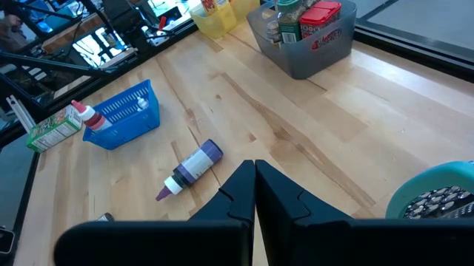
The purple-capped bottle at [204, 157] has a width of 3.4cm.
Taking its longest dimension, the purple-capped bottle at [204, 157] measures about 12.1cm.
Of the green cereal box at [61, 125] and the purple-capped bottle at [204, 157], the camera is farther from the green cereal box.
